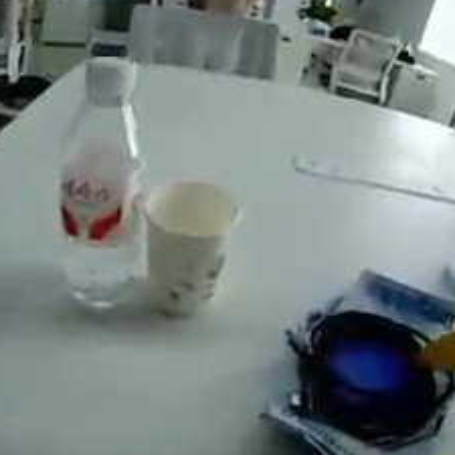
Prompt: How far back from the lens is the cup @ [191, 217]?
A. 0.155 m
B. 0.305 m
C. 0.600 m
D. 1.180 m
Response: B.

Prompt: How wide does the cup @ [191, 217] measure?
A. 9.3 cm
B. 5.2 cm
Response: B.

